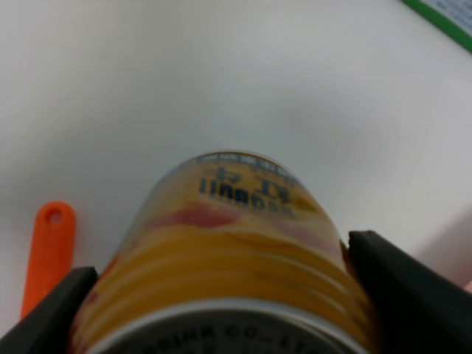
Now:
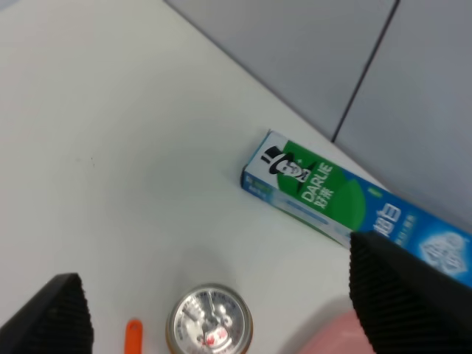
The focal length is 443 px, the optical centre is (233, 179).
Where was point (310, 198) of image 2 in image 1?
out of view
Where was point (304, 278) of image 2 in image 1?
[437, 146]
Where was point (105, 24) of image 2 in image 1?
out of view
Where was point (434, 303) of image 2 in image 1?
on the gripper
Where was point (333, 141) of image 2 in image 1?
out of view
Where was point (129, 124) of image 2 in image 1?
out of view
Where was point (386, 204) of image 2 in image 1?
out of view
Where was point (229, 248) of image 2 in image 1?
[285, 71]
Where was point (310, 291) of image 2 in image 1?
[448, 174]
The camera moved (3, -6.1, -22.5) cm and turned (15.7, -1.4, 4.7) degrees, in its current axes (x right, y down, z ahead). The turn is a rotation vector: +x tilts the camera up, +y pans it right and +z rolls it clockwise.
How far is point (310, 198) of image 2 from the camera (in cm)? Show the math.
Same point in image 1: out of view, so can't triangulate
Depth by eye ≈ 41.3 cm
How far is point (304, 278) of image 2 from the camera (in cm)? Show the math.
Same point in image 1: (437, 146)
Lens distortion: small
Corrected for the turn = (437, 146) rotated by (-15.7, 1.4, -4.7) degrees = (454, 251)
Disparity in x = 454 - 304 = 150 px
Pixels from centre = 454 - 233 = 221 px
Depth = (focal length * move right - pixels from centre * move ahead) / disparity = (443 * 3 - 221 * (-22.5)) / 150 = (1329 - (-4972.5)) / 150 = 6301.5 / 150 = 42.0 cm
